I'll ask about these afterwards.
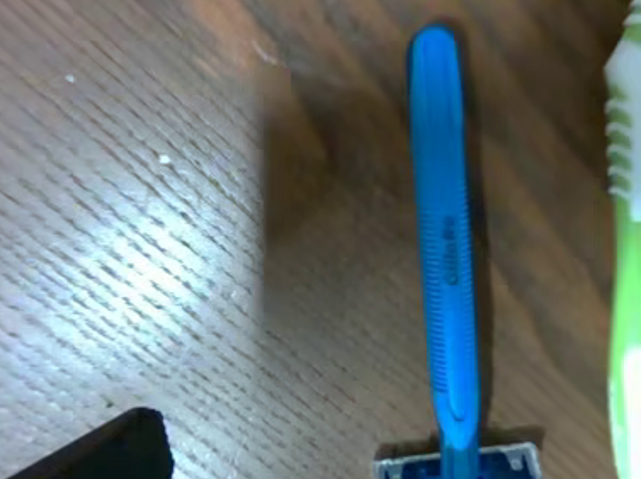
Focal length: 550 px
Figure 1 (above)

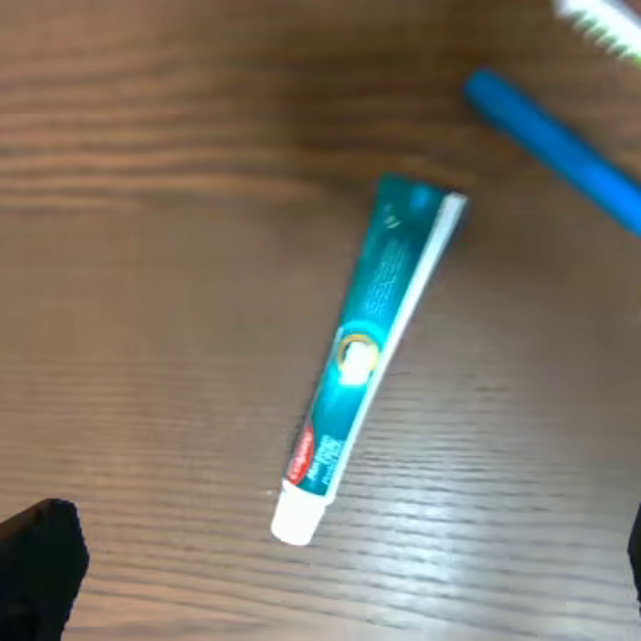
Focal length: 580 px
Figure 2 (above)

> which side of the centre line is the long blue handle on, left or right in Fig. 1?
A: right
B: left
A: right
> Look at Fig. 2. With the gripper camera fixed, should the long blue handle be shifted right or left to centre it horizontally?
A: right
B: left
B: left
